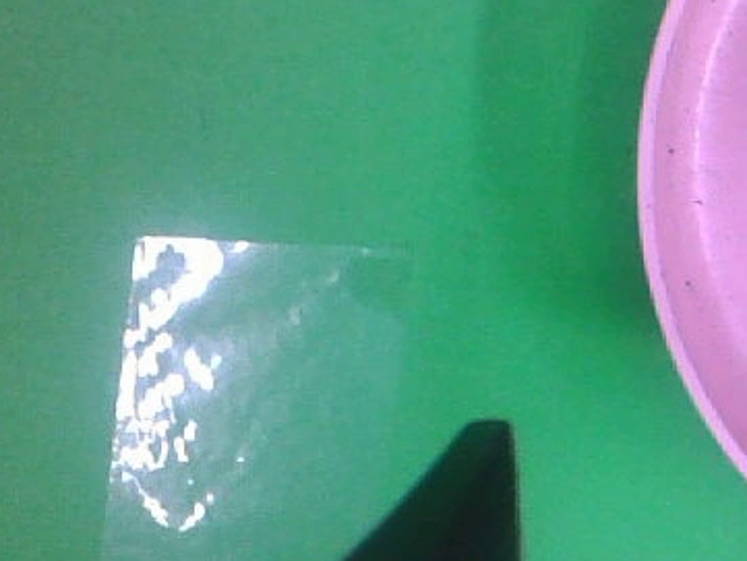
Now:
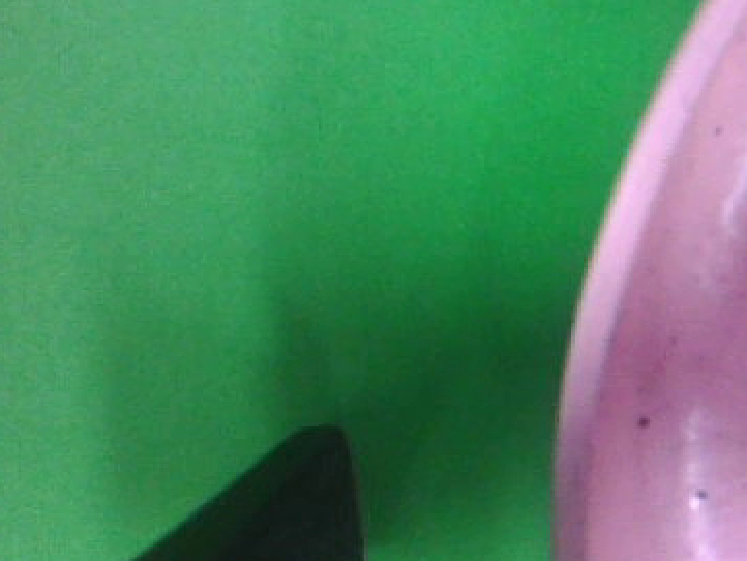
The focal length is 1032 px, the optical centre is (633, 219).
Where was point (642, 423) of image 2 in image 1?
[672, 155]
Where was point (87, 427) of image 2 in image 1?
[384, 160]
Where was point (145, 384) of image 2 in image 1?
[416, 139]
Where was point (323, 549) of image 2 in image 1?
on the gripper
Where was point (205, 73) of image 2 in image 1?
out of view
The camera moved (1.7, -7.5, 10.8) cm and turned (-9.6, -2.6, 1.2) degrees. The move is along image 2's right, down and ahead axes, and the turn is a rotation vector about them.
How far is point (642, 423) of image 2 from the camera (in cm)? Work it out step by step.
Same point in image 1: (672, 155)
Lens distortion: small
Corrected for the turn = (672, 155) rotated by (9.6, 2.6, -1.2) degrees = (717, -24)
Shift in y = -24 - 423 = -447 px
Pixels from centre = -24 - 219 = -243 px
Depth = (focal length × move down - pixels from centre × move ahead) / shift = (1032 × (-7.5) - (-243) × 10.8) / (-447) = (-7740 - (-2624.4)) / (-447) = -5115.6 / (-447) = 11.4 cm
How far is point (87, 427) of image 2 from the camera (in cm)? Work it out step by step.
Same point in image 1: (384, 160)
Lens distortion: too large to triangulate
Estimated depth ≈ 12.1 cm
